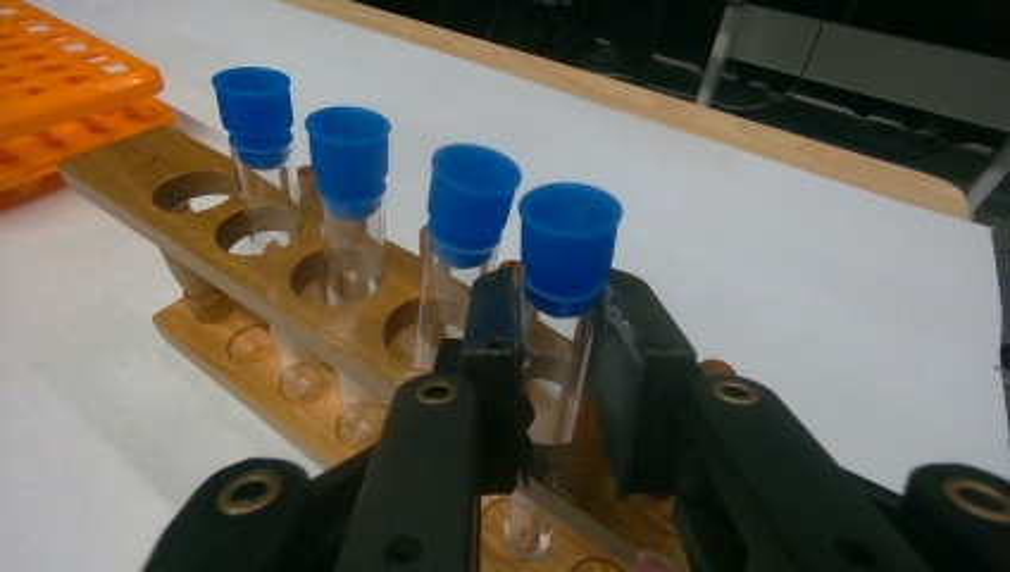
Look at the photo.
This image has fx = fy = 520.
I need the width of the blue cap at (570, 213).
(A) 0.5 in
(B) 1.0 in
(A) 0.5 in
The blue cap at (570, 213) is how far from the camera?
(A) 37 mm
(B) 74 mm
(B) 74 mm
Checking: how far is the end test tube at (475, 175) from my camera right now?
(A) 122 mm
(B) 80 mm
(B) 80 mm
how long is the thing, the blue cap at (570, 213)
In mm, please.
19 mm
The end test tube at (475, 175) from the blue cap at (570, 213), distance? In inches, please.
0.6 in
